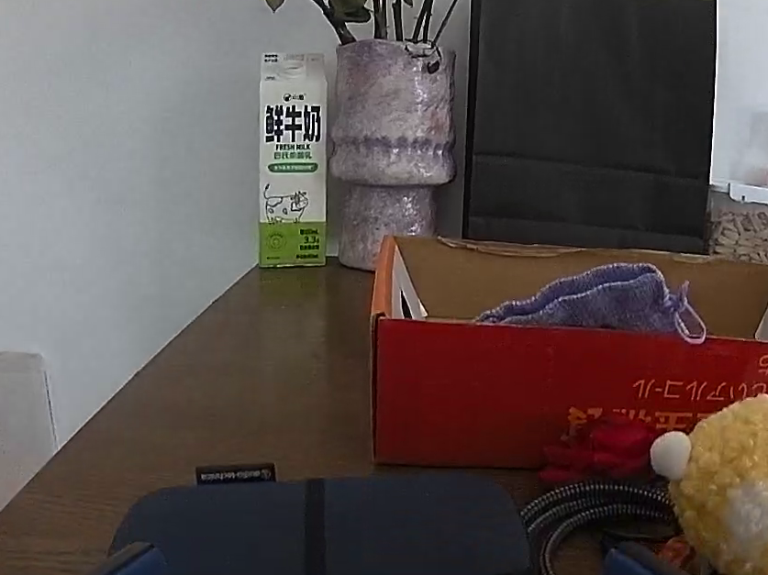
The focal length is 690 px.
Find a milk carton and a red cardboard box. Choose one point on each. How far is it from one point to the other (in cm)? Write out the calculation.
Milk carton: pixel (291, 82), depth ≈ 67.1 cm
Red cardboard box: pixel (460, 392), depth ≈ 30.4 cm
Gap across the image ≈ 34.4 cm
Depth gap = 67.1 - 30.4 = 36.7 cm
Total distance = sqrt(gap across the image^2 + depth gap^2) = sqrt(34.4^2 + 36.7^2) = 50.3 cm
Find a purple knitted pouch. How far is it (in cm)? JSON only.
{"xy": [632, 298], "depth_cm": 27.1}
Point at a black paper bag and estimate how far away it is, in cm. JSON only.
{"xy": [592, 86], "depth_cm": 63.9}
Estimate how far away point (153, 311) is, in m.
0.870
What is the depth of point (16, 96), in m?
0.775
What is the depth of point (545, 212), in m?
0.682
